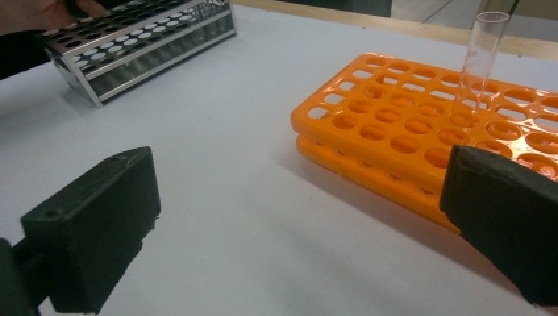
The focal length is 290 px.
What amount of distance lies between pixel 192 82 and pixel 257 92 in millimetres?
98

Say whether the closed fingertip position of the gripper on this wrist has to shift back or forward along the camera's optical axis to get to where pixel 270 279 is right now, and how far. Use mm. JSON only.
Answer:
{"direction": "forward", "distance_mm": 70}

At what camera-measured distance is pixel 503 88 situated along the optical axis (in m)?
0.214

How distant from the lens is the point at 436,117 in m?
0.200

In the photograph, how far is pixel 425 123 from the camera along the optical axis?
0.652ft

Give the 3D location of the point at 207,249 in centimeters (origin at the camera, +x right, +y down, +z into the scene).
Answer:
(-5.1, 6.5, 20.4)

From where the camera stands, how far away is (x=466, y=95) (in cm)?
18.8

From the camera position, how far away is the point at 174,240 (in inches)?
8.35

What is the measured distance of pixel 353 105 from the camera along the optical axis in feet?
0.740

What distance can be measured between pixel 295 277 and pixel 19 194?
0.271 meters

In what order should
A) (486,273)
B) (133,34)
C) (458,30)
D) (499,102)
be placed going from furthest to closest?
(458,30), (133,34), (499,102), (486,273)

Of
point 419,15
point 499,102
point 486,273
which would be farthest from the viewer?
point 419,15

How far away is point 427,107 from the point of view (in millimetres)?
212

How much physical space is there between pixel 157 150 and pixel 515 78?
38.1 cm

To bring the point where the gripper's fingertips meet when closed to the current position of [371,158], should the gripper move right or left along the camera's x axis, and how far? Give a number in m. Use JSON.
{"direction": "right", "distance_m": 0.053}

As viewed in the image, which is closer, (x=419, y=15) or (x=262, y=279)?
(x=262, y=279)

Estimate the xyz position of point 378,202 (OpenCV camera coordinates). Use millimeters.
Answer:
(75, 33, 214)

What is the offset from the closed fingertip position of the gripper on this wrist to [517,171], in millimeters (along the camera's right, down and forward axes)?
(46, -3, -47)

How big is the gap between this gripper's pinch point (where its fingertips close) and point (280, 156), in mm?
149

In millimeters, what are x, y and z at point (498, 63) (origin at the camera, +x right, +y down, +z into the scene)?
(251, -107, 324)

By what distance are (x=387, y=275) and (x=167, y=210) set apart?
17.0 centimetres

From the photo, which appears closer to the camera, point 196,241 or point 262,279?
point 262,279

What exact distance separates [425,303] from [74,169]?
31.9 centimetres

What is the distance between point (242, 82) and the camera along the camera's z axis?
36.3 centimetres

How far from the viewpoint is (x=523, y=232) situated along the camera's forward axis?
63 mm

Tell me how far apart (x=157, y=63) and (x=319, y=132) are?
11.43 inches

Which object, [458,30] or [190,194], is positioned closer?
[190,194]
